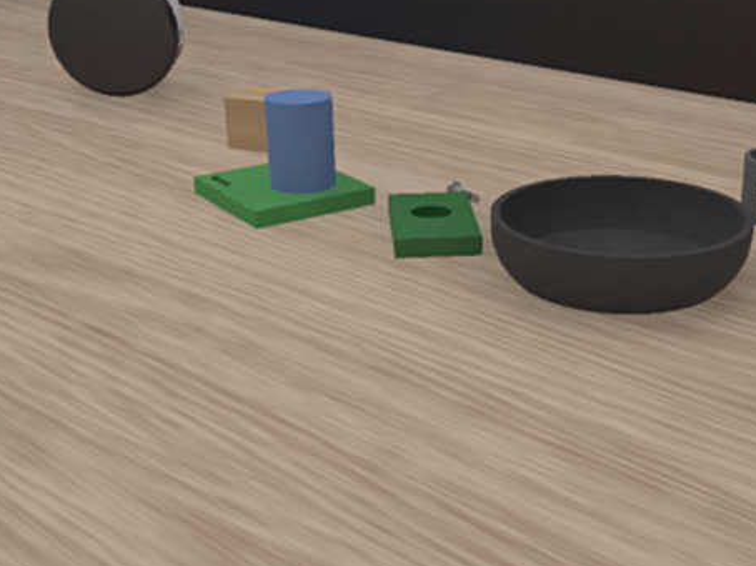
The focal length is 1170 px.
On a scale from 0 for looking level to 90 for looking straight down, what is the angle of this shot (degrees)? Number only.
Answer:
22
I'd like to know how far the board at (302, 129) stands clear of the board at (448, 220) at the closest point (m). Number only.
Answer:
0.014
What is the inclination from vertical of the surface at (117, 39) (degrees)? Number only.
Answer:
0
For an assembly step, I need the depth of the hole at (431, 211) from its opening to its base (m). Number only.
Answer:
0.005
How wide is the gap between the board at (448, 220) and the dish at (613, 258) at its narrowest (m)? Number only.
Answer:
0.009
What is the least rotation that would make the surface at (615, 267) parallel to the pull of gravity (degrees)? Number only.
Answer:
2
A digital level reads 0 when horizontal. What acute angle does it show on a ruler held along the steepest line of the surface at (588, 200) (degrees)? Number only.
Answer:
80
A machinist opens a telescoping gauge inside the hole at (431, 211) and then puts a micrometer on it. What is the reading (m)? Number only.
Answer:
0.019
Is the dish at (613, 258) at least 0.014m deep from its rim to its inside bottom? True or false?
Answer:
true
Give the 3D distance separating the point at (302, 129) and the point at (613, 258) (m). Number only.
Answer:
0.189
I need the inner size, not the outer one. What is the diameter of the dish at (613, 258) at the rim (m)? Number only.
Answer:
0.100
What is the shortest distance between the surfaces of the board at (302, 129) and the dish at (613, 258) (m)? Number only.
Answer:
0.091
